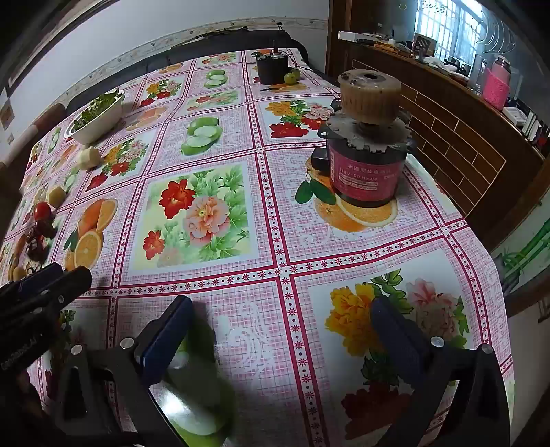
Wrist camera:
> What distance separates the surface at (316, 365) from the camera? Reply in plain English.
The range from the camera to the surface at (316, 365) is 9.1 cm.
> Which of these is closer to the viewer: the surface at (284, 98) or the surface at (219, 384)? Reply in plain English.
In the depth comparison of the surface at (284, 98) and the surface at (219, 384), the closer one is the surface at (219, 384).
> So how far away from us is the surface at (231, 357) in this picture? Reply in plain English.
From the viewpoint of this photo, the surface at (231, 357) is 9.4 cm away.
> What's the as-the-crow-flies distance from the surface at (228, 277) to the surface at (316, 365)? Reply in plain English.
A string stretched from the surface at (228, 277) to the surface at (316, 365) would measure 7.0 cm.
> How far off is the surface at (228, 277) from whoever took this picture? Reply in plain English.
Relative to the camera, the surface at (228, 277) sits at a depth of 12.1 cm.
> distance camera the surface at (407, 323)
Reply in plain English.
In camera coordinates, the surface at (407, 323) has a depth of 7.5 cm.
